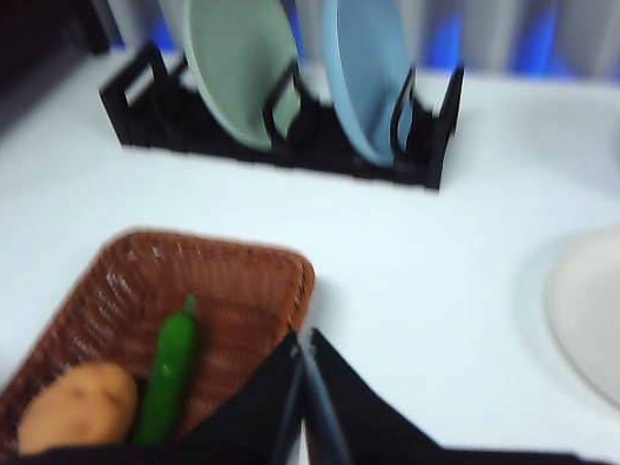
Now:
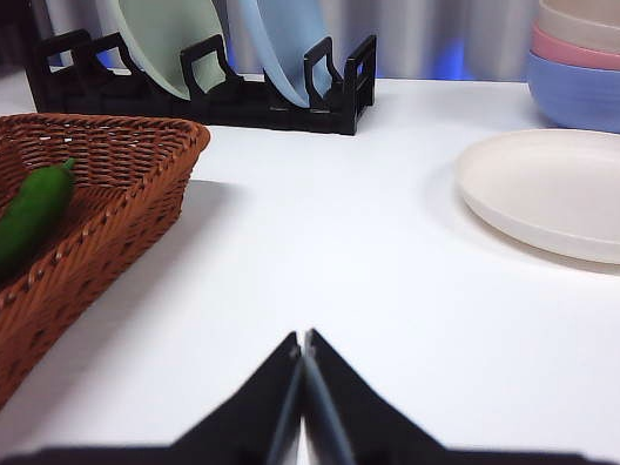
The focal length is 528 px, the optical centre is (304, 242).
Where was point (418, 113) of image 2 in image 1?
[505, 146]
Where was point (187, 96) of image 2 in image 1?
[267, 145]
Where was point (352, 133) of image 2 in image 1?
[437, 187]
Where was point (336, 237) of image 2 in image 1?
[433, 367]
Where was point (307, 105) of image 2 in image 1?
[390, 163]
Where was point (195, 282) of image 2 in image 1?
hidden
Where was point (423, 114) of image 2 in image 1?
[510, 149]
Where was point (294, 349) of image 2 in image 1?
on the gripper
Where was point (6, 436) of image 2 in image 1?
out of view
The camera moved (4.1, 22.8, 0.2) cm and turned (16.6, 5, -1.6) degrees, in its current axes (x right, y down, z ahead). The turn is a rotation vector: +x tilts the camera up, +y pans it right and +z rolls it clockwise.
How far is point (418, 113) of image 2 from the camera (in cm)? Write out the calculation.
In image 1: (505, 146)
Lens distortion: small
With the camera's turn undone = (505, 146) rotated by (-16.6, -5, 1.6) degrees = (452, 306)
Shift in y = 306 − 113 = 193 px
Pixels from centre = 306 − 242 = 64 px
Depth = (focal length × move down − pixels from centre × move ahead) ÷ shift = (528 × 22.8 − 64 × 0.2) ÷ 193 = (12038.4 − 12.8) ÷ 193 = 12025.6 ÷ 193 = 62.3 cm
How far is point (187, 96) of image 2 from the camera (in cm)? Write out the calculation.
In image 1: (267, 145)
Lens distortion: small
With the camera's turn undone = (267, 145) rotated by (-16.6, -5, 1.6) degrees = (221, 298)
Shift in y = 298 − 96 = 202 px
Pixels from centre = 298 − 242 = 56 px
Depth = (focal length × move down − pixels from centre × move ahead) ÷ shift = (528 × 22.8 − 56 × 0.2) ÷ 202 = (12038.4 − 11.2) ÷ 202 = 12027.2 ÷ 202 = 59.5 cm
